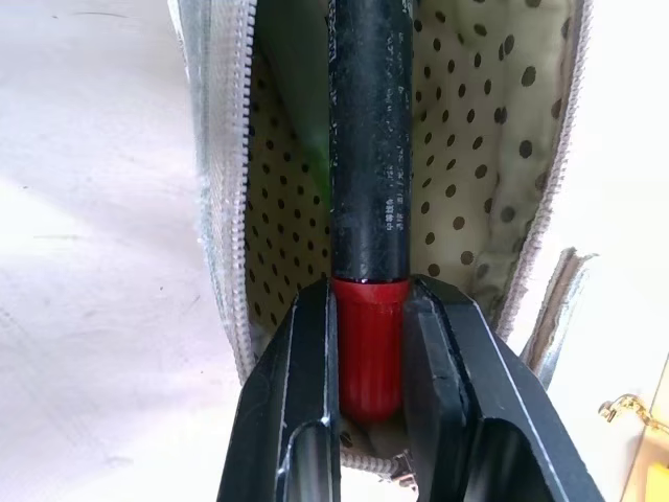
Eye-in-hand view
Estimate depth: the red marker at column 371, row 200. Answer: 84 millimetres or so.
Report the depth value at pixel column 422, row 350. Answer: About 69 millimetres.
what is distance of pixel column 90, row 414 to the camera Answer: Close to 159 millimetres.
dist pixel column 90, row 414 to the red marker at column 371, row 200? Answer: Somewhere around 147 millimetres.
